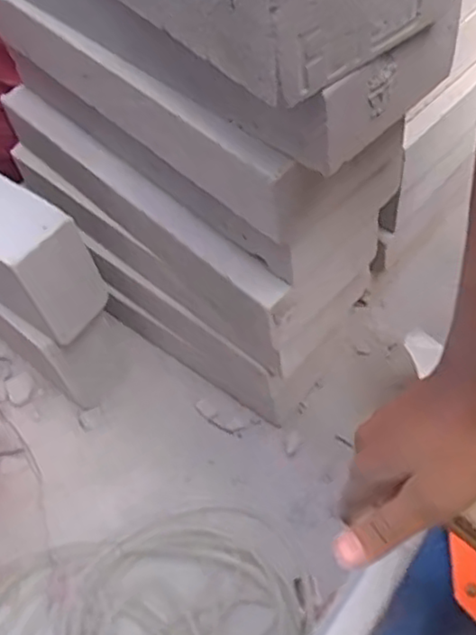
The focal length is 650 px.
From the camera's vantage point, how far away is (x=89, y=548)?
1025 mm

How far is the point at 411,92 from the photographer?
0.582m

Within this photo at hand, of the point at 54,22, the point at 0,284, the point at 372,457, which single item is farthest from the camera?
the point at 0,284

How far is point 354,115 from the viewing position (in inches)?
21.17

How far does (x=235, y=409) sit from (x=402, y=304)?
38.2cm

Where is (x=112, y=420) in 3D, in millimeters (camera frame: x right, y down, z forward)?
(-202, 162, 1145)

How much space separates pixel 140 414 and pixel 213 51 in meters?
0.747

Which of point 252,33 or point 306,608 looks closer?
point 252,33

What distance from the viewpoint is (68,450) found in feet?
3.694

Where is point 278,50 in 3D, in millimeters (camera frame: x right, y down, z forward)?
(27, -186, 433)

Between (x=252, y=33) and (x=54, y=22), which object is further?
(x=54, y=22)

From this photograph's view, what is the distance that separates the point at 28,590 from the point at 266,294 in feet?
1.837

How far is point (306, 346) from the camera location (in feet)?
2.996

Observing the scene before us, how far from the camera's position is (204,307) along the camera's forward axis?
0.959 meters

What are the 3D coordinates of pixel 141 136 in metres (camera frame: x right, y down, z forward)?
(-0.117, -0.219, 0.782)

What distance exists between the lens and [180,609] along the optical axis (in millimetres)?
969

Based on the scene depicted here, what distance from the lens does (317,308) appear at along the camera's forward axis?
2.767 feet

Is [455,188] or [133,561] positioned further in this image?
[455,188]

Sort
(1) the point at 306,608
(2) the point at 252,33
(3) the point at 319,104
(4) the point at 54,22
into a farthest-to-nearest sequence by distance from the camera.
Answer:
(1) the point at 306,608 > (4) the point at 54,22 > (3) the point at 319,104 > (2) the point at 252,33

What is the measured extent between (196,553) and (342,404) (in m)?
0.311

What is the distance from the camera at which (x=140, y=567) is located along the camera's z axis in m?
0.989

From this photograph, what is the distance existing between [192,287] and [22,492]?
1.383ft

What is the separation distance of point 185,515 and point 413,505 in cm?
70.4
